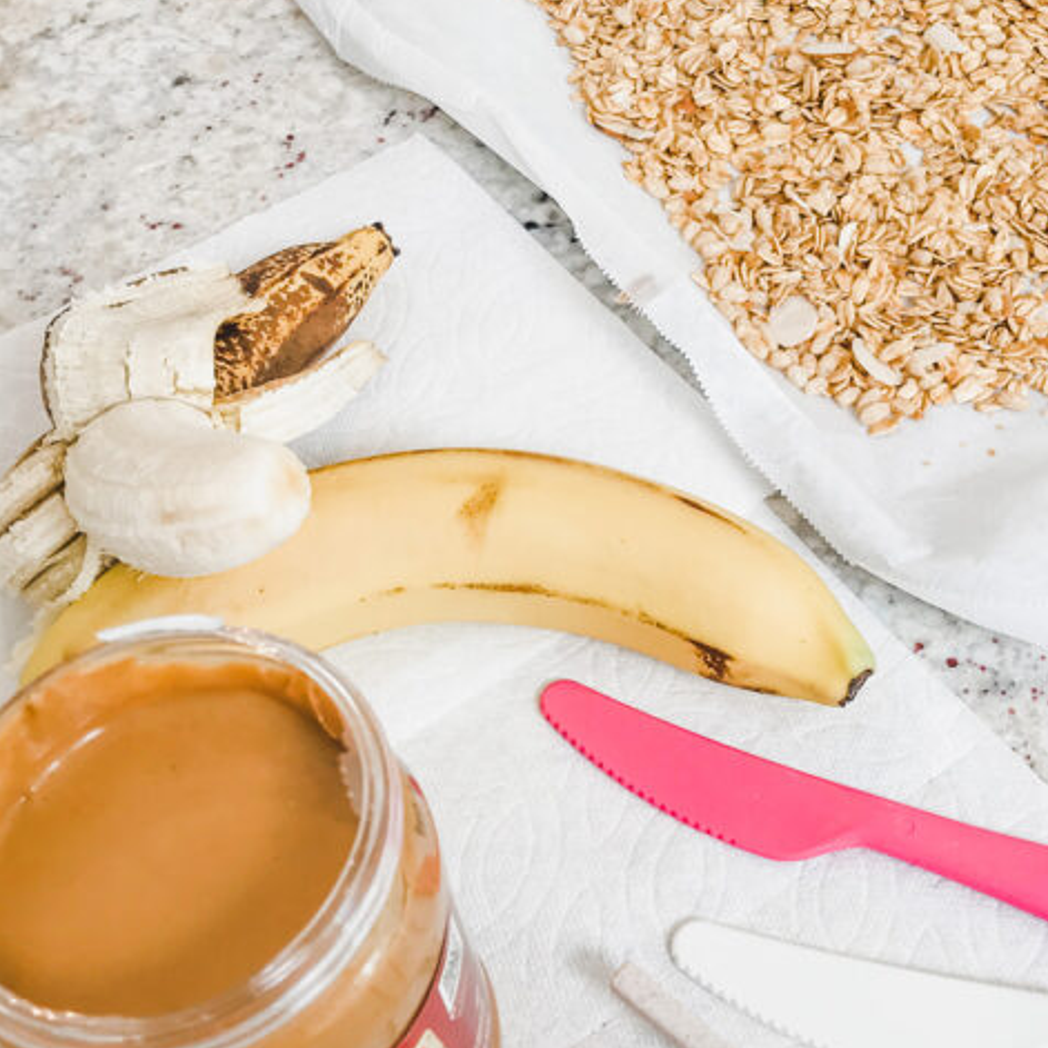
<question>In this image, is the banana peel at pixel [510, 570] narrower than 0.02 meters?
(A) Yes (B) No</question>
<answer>B</answer>
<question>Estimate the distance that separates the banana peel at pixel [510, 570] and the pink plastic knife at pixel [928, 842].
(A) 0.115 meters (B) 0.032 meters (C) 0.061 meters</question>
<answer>A</answer>
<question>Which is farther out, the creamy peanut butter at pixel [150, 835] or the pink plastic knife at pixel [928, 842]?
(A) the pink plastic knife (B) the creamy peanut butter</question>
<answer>A</answer>
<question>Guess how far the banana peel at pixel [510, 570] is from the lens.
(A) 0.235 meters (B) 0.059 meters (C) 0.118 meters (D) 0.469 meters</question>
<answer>D</answer>
